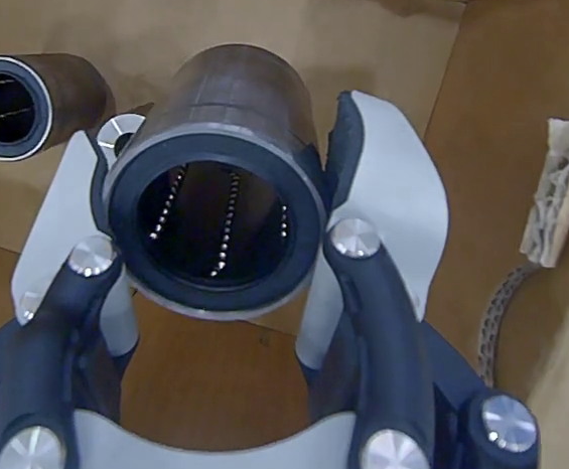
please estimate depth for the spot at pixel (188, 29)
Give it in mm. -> 254 millimetres.
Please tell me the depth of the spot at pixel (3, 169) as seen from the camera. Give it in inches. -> 11.4 inches.
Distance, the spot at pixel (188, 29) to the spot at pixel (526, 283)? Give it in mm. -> 207 millimetres.
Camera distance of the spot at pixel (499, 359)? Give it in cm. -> 16.8 centimetres.
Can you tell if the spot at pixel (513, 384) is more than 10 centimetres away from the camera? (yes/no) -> Yes.
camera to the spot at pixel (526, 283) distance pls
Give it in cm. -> 15.8 centimetres.
